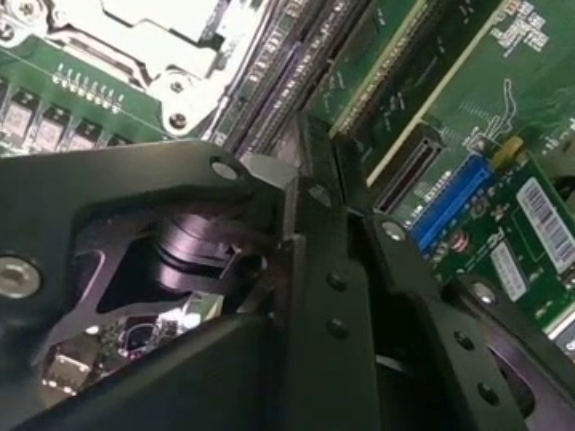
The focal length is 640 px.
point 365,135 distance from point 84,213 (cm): 11
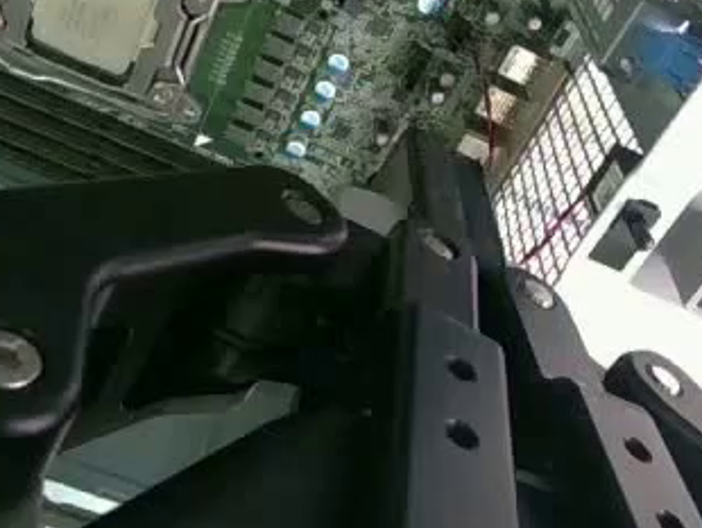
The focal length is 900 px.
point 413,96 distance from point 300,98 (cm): 5
